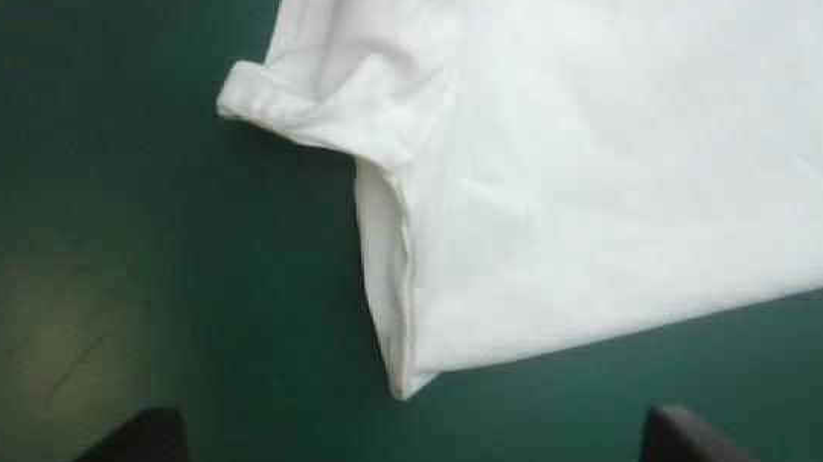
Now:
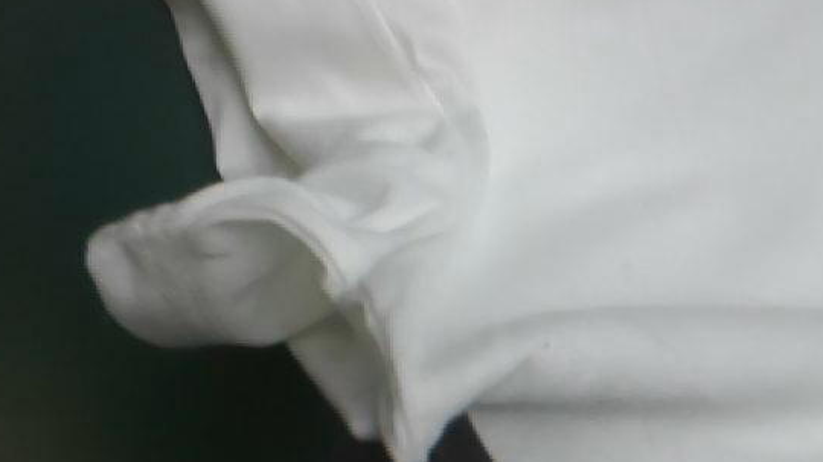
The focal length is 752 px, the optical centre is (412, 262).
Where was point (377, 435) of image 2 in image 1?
on the gripper
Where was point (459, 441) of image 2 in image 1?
on the gripper
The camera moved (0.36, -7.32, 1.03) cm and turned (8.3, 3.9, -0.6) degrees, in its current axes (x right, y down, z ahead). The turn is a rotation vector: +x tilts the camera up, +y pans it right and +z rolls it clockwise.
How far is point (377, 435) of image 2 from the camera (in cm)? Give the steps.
In image 1: it moves with the camera, so can't triangulate
Estimated depth ≈ 10.4 cm
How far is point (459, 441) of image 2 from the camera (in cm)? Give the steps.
In image 1: it moves with the camera, so can't triangulate
Estimated depth ≈ 10.2 cm
